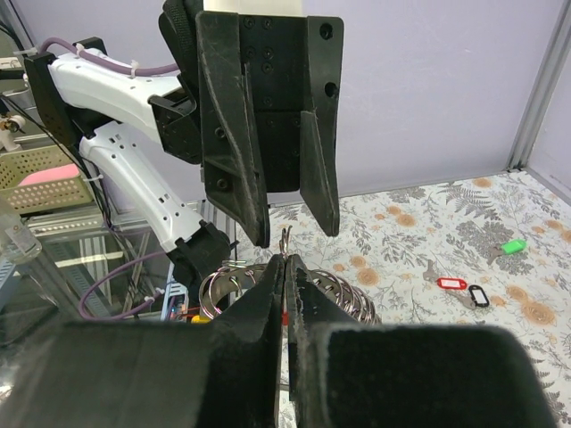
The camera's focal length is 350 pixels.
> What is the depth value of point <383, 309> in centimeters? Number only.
56.7
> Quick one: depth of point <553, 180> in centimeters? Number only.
79.8
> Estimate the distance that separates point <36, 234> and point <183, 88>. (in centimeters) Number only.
72.4
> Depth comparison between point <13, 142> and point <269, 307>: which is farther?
point <13, 142>
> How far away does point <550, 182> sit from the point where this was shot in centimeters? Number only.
79.6
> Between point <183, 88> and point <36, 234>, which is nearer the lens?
point <183, 88>
